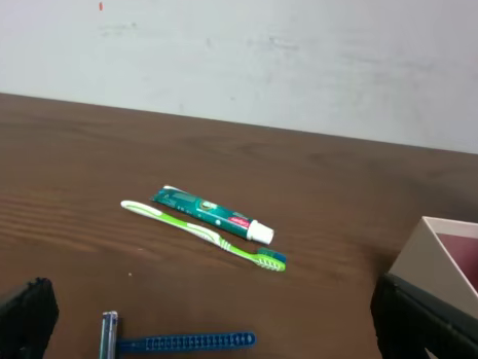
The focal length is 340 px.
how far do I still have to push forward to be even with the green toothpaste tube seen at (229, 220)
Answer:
224 mm.
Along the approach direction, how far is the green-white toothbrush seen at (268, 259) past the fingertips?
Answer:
183 mm.
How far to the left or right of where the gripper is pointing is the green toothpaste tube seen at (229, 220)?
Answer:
Right by 25 mm.
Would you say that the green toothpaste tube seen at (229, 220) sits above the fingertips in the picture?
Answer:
Yes.
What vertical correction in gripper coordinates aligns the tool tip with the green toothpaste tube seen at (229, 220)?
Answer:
Down by 125 mm.
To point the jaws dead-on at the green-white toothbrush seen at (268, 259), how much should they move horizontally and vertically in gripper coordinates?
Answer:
Right by 61 mm, down by 144 mm.
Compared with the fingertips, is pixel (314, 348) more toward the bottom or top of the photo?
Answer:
Bottom.
